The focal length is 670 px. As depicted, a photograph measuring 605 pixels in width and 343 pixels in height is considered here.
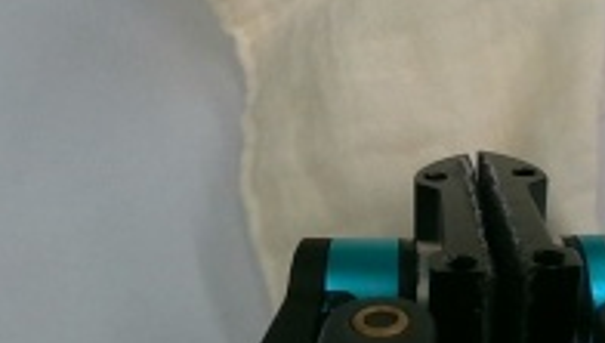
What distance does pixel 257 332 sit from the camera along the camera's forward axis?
0.13m

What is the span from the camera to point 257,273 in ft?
0.44

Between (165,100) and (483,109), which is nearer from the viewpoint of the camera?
(483,109)

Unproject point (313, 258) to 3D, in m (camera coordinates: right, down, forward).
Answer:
(0.002, 0.011, 0.084)

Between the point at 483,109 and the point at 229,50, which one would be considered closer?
the point at 483,109

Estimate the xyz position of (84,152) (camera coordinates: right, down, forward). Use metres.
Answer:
(-0.049, -0.004, 0.163)

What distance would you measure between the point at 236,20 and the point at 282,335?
106 mm

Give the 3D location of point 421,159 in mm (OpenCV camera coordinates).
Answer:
(22, -2, 121)

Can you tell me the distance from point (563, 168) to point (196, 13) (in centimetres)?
10.7

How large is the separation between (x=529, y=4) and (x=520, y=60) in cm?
1.2

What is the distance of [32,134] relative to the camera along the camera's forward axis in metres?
0.17

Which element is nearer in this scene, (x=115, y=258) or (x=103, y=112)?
(x=115, y=258)

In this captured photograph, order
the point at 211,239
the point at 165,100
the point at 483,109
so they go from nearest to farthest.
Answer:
the point at 483,109
the point at 211,239
the point at 165,100

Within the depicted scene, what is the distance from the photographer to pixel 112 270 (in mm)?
144

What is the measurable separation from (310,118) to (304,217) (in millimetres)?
21

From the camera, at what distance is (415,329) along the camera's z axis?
2.59 inches

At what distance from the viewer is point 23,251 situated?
152mm

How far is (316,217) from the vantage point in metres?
0.12

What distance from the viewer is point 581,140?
112 mm

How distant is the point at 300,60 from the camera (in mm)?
149

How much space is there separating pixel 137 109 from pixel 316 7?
49 millimetres

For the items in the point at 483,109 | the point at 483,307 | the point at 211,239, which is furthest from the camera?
the point at 211,239

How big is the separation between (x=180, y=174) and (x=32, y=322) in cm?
4.2
